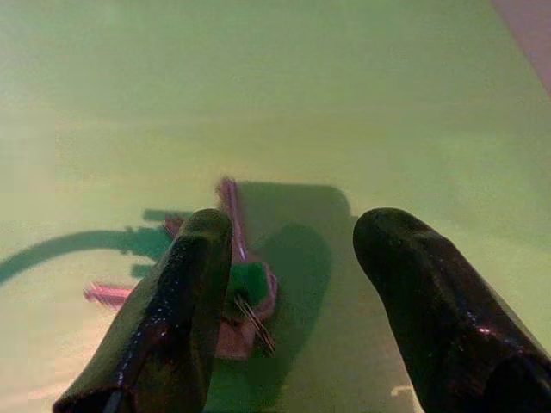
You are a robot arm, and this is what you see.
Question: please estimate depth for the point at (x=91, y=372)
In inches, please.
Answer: 2 in

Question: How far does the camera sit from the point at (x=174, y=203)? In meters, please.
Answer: 0.12 m

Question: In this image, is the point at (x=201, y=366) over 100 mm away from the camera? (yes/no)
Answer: no

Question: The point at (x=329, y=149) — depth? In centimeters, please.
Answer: 14 cm

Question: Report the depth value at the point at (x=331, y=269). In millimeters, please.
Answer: 117 mm

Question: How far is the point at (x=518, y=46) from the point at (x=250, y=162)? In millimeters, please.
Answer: 159 mm

